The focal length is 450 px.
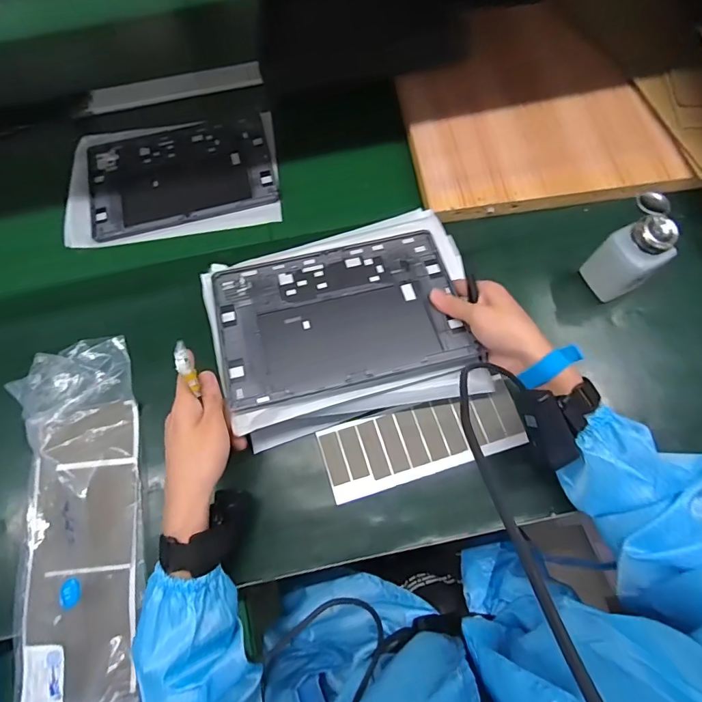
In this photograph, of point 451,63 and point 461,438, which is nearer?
point 461,438

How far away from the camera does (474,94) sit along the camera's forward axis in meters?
0.623

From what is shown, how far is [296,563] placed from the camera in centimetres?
44.9

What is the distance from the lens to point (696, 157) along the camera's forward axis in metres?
0.553

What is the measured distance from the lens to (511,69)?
0.632 m

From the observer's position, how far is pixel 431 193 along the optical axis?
0.563 m

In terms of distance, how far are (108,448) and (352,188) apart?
0.441 meters

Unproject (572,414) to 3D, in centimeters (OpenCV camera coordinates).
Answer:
(19.4, 5.5, 39.1)

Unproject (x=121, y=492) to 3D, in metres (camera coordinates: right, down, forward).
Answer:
(-0.241, 0.149, 0.468)

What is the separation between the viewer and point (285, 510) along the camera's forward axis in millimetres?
462

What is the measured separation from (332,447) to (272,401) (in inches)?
3.84

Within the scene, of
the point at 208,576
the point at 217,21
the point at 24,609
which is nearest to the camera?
the point at 208,576

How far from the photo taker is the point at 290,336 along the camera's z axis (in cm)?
46.5

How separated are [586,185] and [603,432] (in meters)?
0.335

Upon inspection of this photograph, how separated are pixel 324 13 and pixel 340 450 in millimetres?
675

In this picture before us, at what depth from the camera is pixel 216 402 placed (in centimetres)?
42.6

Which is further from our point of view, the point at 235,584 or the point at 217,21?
the point at 217,21

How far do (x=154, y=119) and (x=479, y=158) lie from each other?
485 millimetres

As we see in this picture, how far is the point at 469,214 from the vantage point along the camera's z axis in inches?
22.09

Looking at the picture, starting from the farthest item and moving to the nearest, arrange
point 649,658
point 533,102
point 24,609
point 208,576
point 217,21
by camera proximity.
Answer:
point 217,21 → point 533,102 → point 24,609 → point 208,576 → point 649,658

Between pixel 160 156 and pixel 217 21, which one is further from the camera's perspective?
pixel 217 21

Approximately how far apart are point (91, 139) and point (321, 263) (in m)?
0.436

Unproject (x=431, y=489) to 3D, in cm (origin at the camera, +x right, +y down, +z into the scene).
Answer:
(8.5, 14.6, 46.9)
